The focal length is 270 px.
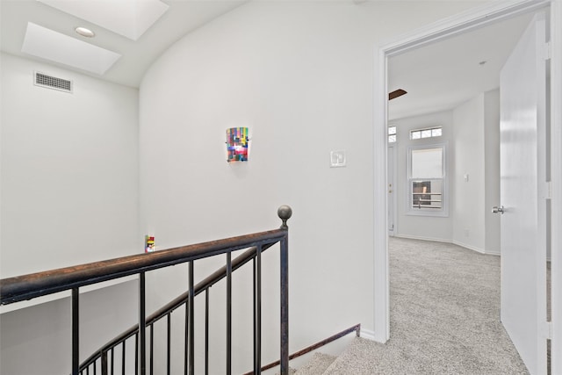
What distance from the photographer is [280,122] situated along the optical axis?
223 centimetres

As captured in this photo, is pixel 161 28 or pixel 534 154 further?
pixel 161 28

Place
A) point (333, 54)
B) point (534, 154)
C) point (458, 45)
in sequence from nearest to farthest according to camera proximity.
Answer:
1. point (534, 154)
2. point (333, 54)
3. point (458, 45)

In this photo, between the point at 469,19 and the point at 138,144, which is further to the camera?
the point at 138,144

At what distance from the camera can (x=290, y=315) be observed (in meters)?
2.13

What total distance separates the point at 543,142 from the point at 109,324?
533cm

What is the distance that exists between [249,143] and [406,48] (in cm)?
139

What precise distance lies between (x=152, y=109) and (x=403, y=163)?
16.0 feet

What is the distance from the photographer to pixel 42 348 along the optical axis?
11.6 ft

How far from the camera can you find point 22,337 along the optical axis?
11.2ft

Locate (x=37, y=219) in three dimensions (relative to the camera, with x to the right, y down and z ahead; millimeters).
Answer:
(-3016, 402, 3359)

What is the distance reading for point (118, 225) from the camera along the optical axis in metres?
4.05

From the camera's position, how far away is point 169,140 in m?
3.44

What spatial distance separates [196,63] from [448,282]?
3694mm

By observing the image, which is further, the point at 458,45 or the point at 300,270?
the point at 458,45

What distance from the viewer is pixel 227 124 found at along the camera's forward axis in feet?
8.75

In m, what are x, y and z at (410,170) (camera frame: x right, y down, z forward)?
(2.73, -0.35, 5.71)

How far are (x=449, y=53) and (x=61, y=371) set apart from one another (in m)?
6.39

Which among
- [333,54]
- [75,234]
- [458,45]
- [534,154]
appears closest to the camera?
[534,154]

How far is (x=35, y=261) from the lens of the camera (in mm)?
3336

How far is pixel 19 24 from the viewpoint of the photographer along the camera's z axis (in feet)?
8.95

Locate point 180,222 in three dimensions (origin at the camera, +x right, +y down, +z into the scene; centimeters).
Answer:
(-120, 42, 323)

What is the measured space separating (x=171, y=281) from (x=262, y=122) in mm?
2321
